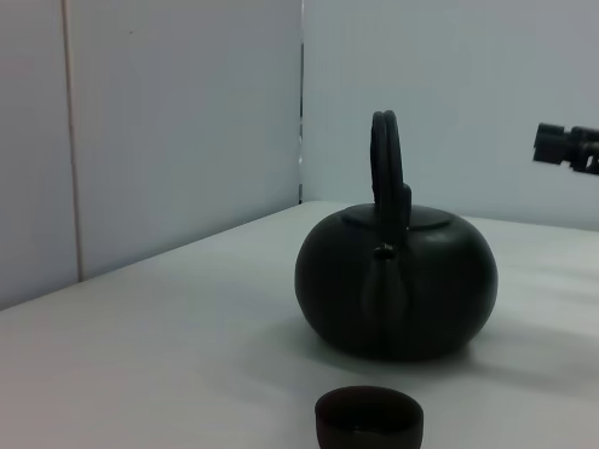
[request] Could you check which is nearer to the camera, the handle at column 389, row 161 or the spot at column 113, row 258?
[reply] handle at column 389, row 161
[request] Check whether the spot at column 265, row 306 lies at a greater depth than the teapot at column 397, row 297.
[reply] Yes
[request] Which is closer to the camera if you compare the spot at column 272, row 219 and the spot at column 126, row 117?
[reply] spot at column 126, row 117
